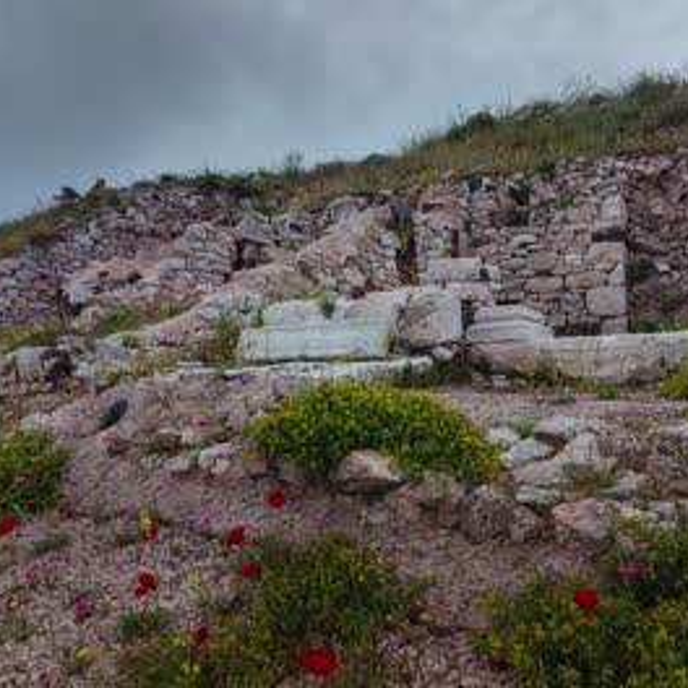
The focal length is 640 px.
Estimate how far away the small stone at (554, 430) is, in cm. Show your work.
Edges: (534, 426), (579, 432)
Actual span ≈ 27.0 cm
Apparent span = √((579 - 534)² + (432 - 426)²) = 45 px
Depth = focal length · actual span / apparent span = 640 · 27.0 / 45 = 384.0 cm
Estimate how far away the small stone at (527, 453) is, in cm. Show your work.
Edges: (502, 462), (554, 446)
Actual span ≈ 30.6 cm
Apparent span = √((554 - 502)² + (462 - 446)²) = 54 px
Depth = focal length · actual span / apparent span = 640 · 30.6 / 54 = 362.7 cm
